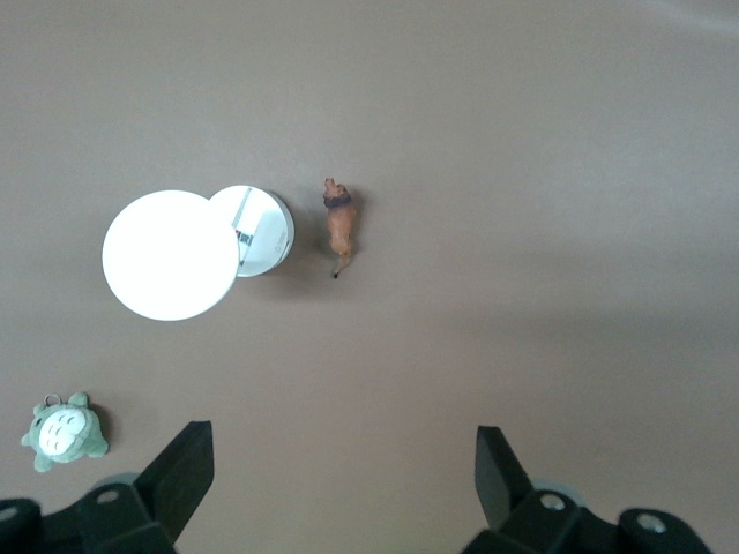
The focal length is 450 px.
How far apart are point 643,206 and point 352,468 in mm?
539

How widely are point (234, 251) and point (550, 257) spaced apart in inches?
16.05

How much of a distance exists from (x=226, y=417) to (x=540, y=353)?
0.459 m

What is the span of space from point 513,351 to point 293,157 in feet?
1.303

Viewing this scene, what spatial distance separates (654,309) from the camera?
0.597 metres

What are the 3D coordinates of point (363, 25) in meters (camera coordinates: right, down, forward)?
(-0.013, -0.325, 0.564)

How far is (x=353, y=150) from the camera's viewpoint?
1.931ft

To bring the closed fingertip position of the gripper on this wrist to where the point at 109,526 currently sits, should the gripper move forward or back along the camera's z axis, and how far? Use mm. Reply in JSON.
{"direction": "back", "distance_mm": 72}

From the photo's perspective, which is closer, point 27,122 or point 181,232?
point 181,232

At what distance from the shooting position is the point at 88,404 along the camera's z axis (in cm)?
66.6

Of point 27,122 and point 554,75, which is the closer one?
point 554,75

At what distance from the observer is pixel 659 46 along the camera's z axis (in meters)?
0.548

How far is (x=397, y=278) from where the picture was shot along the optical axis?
0.610 metres

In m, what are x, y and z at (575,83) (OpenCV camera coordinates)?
(0.255, -0.250, 0.560)

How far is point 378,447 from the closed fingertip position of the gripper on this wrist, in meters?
0.516

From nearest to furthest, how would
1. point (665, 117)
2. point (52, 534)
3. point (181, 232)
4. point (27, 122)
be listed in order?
point (52, 534) < point (181, 232) < point (665, 117) < point (27, 122)

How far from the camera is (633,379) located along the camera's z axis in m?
0.613

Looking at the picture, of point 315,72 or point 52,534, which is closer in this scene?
point 52,534

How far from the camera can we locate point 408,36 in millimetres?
563

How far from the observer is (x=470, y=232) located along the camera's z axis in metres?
0.596

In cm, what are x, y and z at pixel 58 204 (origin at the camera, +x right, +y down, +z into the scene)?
(-44.0, -10.8, 62.0)

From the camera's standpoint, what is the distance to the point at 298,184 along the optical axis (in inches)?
23.59

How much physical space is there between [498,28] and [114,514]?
626 mm

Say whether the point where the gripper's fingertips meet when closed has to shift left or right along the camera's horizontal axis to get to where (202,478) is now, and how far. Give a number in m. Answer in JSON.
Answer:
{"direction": "left", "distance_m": 0.045}

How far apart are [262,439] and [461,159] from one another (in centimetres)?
48.5

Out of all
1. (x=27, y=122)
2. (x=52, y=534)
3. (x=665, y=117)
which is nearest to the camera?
(x=52, y=534)

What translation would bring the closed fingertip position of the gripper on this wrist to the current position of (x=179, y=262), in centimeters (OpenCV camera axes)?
(-16.1, -7.9, 23.1)
